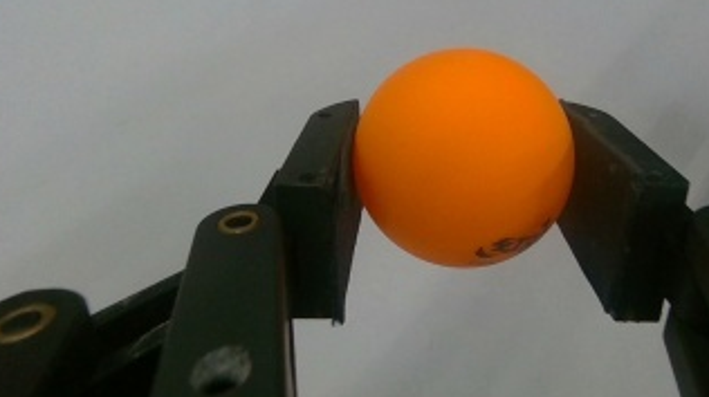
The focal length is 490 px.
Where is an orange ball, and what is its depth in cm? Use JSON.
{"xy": [463, 144], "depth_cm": 7.9}
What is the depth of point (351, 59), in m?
0.28
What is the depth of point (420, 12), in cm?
30.5
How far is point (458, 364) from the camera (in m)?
0.20
